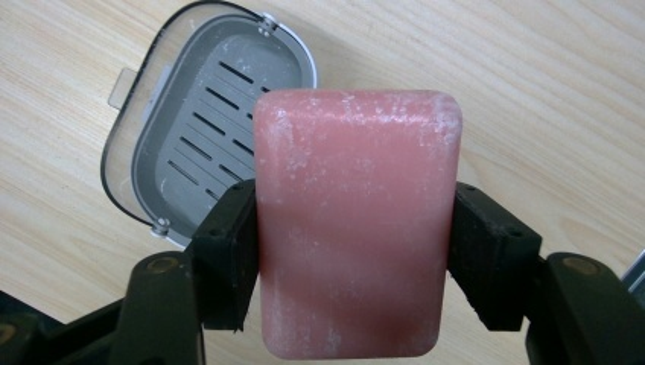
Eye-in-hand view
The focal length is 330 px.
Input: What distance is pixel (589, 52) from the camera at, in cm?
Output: 20.1
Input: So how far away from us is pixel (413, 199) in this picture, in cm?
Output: 8.1
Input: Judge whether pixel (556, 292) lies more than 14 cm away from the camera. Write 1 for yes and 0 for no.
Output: 0
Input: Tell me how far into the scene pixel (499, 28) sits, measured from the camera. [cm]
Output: 20.1
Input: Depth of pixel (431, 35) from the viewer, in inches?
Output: 8.0
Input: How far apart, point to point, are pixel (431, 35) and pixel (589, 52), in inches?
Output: 3.8
